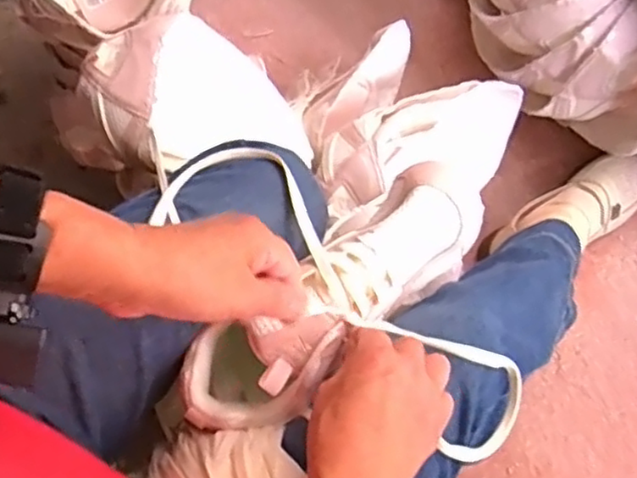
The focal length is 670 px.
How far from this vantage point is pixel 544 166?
88.7 centimetres

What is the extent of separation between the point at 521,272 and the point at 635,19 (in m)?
0.325

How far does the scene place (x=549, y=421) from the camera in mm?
820

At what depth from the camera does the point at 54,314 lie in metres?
0.410

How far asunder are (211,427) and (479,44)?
0.573 m

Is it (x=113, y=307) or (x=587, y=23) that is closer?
(x=113, y=307)

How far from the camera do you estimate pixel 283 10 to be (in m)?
0.935

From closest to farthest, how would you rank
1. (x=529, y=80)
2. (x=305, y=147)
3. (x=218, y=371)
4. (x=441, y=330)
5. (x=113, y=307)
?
(x=113, y=307) < (x=441, y=330) < (x=218, y=371) < (x=305, y=147) < (x=529, y=80)

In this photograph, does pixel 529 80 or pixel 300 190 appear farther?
pixel 529 80

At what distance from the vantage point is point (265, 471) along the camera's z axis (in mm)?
415

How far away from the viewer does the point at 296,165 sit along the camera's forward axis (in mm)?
497

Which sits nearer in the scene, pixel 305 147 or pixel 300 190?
pixel 300 190

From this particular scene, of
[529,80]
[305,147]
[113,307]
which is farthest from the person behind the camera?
[529,80]

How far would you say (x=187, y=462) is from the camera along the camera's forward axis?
0.437m

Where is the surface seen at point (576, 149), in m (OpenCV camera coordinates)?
(0.333, -0.115, 0.867)

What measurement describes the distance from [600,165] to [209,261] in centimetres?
64.1

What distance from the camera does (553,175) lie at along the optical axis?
879mm

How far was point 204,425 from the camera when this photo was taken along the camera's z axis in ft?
1.485

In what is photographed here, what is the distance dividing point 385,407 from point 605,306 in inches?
22.85

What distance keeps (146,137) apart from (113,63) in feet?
0.238

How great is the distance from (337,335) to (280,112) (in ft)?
0.983

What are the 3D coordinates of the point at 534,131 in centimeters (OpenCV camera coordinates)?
(28.8, -14.3, 89.9)

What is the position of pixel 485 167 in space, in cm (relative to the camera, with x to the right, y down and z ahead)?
(19.7, -8.4, 79.0)
